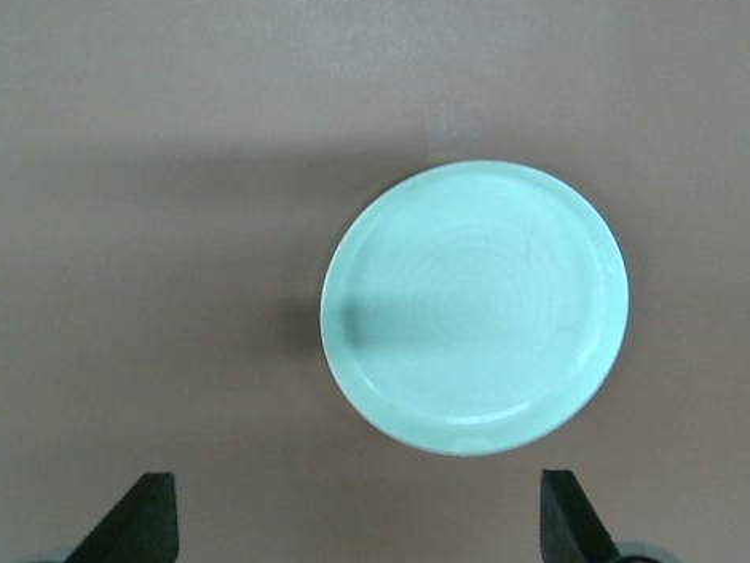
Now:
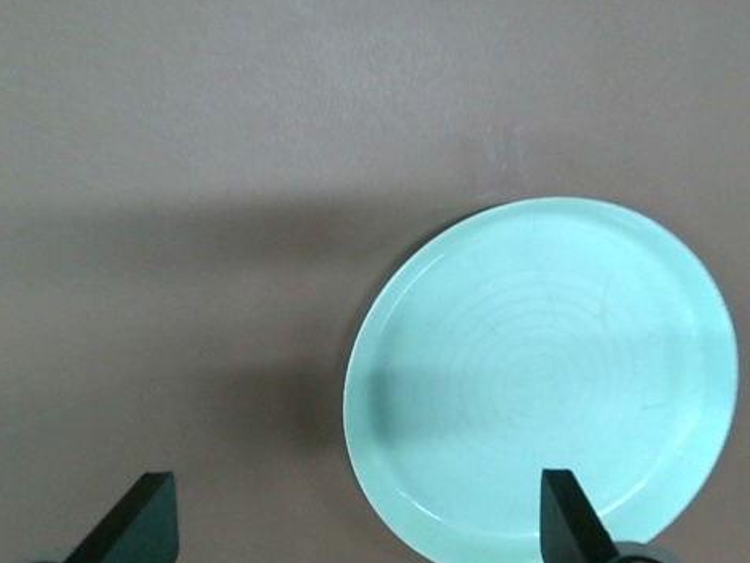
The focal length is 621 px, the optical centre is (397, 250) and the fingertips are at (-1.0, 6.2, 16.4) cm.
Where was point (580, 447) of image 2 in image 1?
[505, 356]
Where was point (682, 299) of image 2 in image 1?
[590, 245]
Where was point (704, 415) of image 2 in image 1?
[602, 338]
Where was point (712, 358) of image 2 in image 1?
[611, 292]
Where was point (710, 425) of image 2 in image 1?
[606, 345]
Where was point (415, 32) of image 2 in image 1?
[386, 26]
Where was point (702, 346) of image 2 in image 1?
[604, 282]
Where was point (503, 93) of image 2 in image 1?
[455, 76]
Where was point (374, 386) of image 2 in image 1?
[346, 301]
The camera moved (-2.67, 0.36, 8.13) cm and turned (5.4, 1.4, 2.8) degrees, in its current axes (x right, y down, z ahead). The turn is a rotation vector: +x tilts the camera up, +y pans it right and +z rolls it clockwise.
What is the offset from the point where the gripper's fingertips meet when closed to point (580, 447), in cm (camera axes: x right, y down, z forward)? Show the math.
Same point in image 1: (505, 356)
Lens distortion: small
With the camera's turn undone = (505, 356) rotated by (-5.4, -1.4, -2.8) degrees = (498, 412)
Parallax in x = 498 − 580 = -82 px
Pixels from centre = 498 − 397 = 101 px
Depth = (focal length × move right − pixels from centre × move ahead) ÷ parallax = (621 × (-2.67) − 101 × 8.13) ÷ (-82) = (-1658.07 − 821.13) ÷ (-82) = -2479.2 ÷ (-82) = 30.2 cm
Right of the camera = (x − centre x) × depth ÷ focal length = (580 − 397) × 30.2 ÷ 621 = 8.9 cm
Down from the camera = (y − centre y) × depth ÷ focal length = (447 − 250) × 30.2 ÷ 621 = 9.6 cm
Offset = (right, down, depth) − fingertips = (8.9, 9.6, 30.2) − (-1.0, 6.2, 16.4) = (9.9, 3.4, 13.8) cm
Between the fingers? no
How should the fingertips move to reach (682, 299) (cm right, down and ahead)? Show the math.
Same point in image 1: (590, 245)
Lens distortion: small
With the camera's turn undone = (590, 245) rotated by (-5.4, -1.4, -2.8) degrees = (575, 294)
Parallax in x = 575 − 682 = -107 px
Pixels from centre = 575 − 397 = 178 px
Depth = (focal length × move right − pixels from centre × move ahead) ÷ parallax = (621 × (-2.67) − 178 × 8.13) ÷ (-107) = (-1658.07 − 1447.14) ÷ (-107) = -3105.21 ÷ (-107) = 29.0 cm
Right of the camera = (x − centre x) × depth ÷ focal length = (682 − 397) × 29.0 ÷ 621 = 13.3 cm
Down from the camera = (y − centre y) × depth ÷ focal length = (299 − 250) × 29.0 ÷ 621 = 2.3 cm
Offset = (right, down, depth) − fingertips = (13.3, 2.3, 29.0) − (-1.0, 6.2, 16.4) = (14.3, -3.9, 12.6) cm
Between the fingers? no
